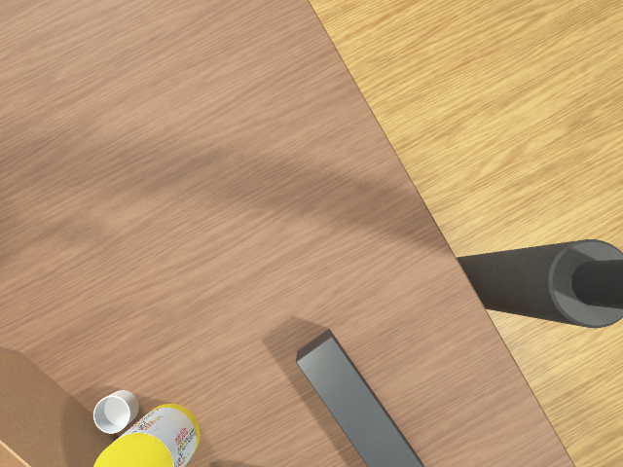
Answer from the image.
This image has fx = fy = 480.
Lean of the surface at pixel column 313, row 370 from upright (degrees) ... 90°
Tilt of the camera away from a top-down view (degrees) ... 5°
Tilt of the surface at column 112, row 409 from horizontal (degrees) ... 0°
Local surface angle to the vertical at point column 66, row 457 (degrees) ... 0°
